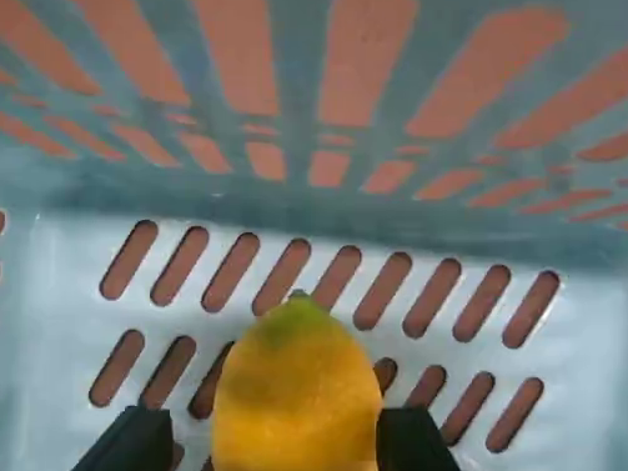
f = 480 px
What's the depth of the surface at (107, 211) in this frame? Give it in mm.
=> It's about 204 mm away.
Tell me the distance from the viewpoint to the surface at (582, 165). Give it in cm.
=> The surface at (582, 165) sits about 11.7 cm away.
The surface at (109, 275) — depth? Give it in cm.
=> Looks like 20.4 cm.
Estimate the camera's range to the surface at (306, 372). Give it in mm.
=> The surface at (306, 372) sits about 155 mm away.
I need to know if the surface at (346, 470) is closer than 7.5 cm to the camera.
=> no
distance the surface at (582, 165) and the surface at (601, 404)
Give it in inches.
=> Estimated: 5.5 in.
